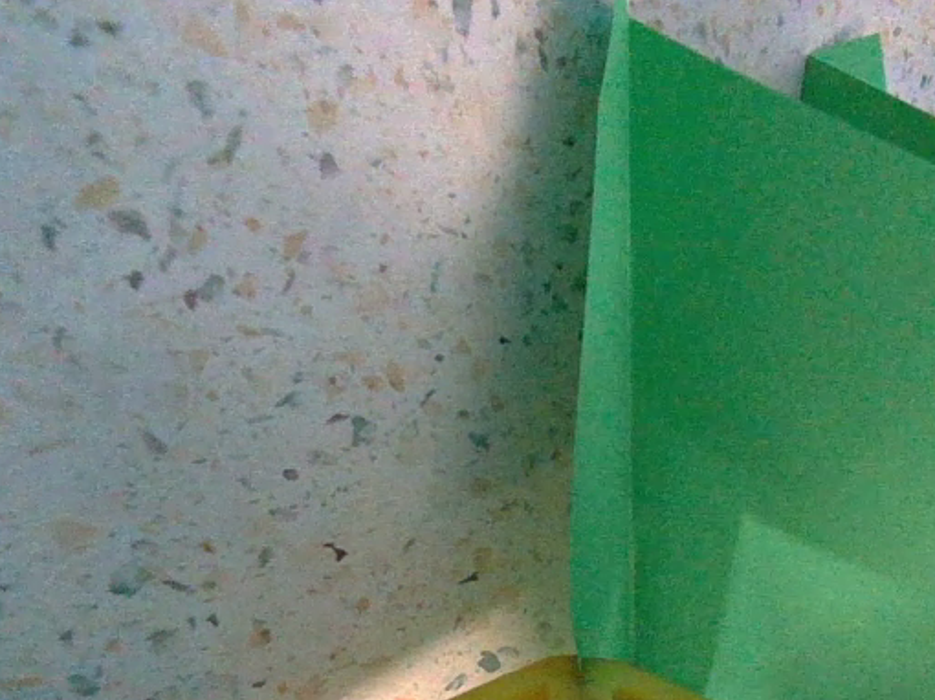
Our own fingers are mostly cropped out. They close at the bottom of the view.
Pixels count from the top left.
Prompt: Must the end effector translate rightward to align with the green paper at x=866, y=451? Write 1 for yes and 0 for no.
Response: 1

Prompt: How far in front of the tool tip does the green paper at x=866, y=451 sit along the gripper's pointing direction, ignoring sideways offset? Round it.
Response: I'd say 1 cm.

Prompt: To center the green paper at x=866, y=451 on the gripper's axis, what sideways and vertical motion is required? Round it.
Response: It's 4 cm right and 3 cm up.

